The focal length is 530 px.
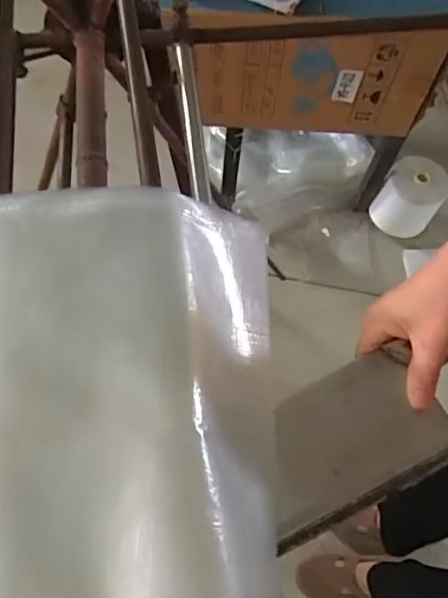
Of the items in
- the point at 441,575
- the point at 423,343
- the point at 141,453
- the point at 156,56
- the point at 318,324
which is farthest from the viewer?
the point at 318,324

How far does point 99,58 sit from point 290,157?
931 millimetres

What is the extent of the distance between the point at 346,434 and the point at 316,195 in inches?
42.26

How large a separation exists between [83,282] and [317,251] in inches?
41.69

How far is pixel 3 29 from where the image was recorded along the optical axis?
508 mm

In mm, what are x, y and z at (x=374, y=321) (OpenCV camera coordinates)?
(121, 18, 428)

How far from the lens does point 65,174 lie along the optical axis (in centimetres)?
69.7

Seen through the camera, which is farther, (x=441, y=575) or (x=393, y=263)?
(x=393, y=263)

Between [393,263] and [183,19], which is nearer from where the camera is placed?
[183,19]

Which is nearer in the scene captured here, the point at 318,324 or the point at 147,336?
the point at 147,336

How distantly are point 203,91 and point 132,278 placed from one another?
0.657 m

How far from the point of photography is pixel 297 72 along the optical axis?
2.931ft

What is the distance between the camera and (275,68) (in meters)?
0.897

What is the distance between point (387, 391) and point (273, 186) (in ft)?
3.436

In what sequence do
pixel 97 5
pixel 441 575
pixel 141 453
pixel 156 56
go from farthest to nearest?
pixel 441 575 → pixel 156 56 → pixel 97 5 → pixel 141 453

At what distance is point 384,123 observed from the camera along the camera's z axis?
99.4 centimetres

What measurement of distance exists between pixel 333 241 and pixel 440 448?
1.032m

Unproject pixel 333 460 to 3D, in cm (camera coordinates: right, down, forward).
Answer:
(8.6, 12.6, 41.5)

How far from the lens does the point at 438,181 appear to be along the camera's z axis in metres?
1.299

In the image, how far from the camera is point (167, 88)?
2.446ft

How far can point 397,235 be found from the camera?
4.579 feet

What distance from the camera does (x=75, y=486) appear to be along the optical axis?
12.94 inches

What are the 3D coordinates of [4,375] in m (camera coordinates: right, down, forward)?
(-0.144, 0.050, 0.343)
